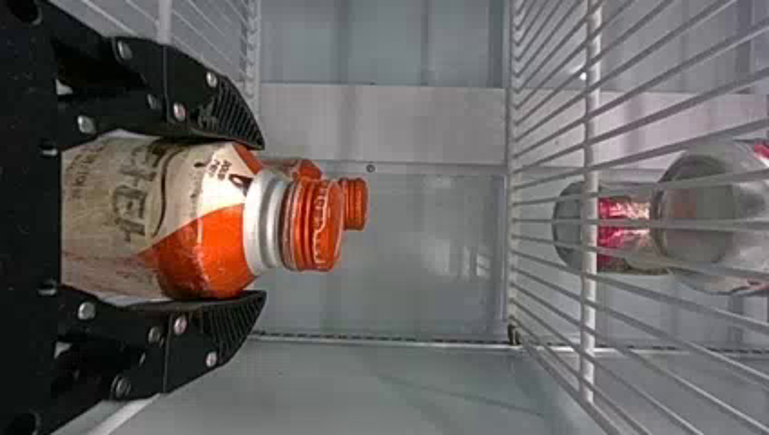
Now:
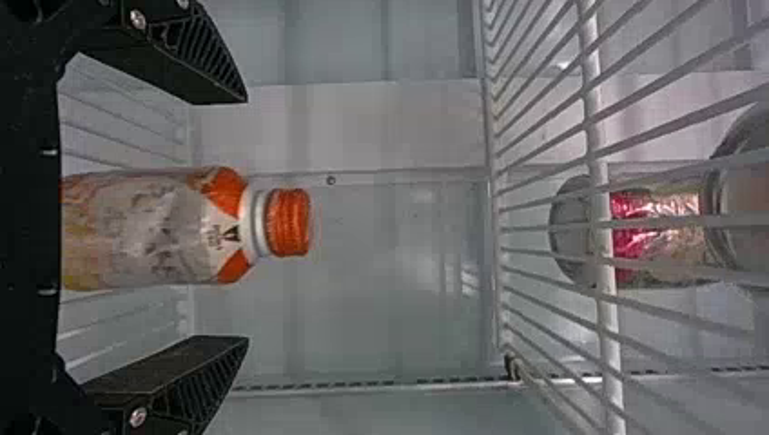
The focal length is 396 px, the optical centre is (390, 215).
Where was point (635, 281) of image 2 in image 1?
[614, 266]
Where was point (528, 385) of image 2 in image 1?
[527, 349]
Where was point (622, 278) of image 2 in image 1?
[604, 263]
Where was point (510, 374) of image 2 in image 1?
[512, 340]
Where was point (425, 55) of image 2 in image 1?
[458, 64]
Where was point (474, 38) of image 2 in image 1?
[502, 50]
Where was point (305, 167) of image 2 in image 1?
[350, 156]
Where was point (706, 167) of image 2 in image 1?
[656, 188]
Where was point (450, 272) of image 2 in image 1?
[467, 253]
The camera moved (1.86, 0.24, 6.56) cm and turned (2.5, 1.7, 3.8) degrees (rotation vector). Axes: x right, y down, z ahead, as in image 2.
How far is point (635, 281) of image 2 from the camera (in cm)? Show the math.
Match in image 1: (614, 266)
Lens distortion: small
Without the rotation = (614, 266) rotated by (-2.5, -1.7, -3.8) degrees = (603, 268)
Shift in x = 603 − 635 = -32 px
Pixels from centre = 603 − 390 = 213 px
Depth = (focal length × move right − pixels from centre × move ahead) / shift = (396 × 1.86 − 213 × 6.56) / (-32) = (736.56 − 1397.28) / (-32) = -660.72 / (-32) = 20.6 cm
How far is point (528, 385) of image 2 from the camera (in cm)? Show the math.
Match in image 1: (527, 349)
Lens distortion: small
Without the rotation = (527, 349) rotated by (-2.5, -1.7, -3.8) degrees = (525, 358)
Shift in y = 358 − 385 = -27 px
Pixels from centre = 358 − 215 = 143 px
Depth = (focal length × move down − pixels from centre × move ahead) / shift = (396 × 0.24 − 143 × 6.56) / (-27) = (95.04 − 938.08) / (-27) = -843.04 / (-27) = 31.2 cm
